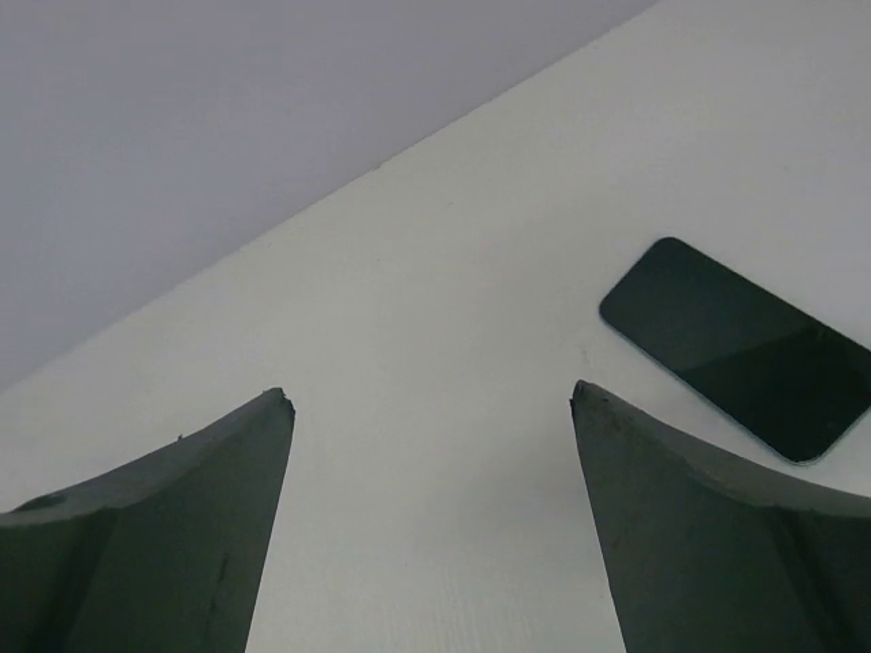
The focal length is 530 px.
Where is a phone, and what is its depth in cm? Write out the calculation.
Position in the image: (784, 374)
Edges: (704, 395), (778, 298)
Span in pixels = √((778 − 704)² + (395 − 298)²) = 122 px
True span ≈ 6.9 cm
Depth = focal length × true span / span in pixels = 530 × 6.9 / 122 = 30.0 cm
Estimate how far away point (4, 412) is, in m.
0.68
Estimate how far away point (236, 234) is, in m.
0.54
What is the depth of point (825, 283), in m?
0.30
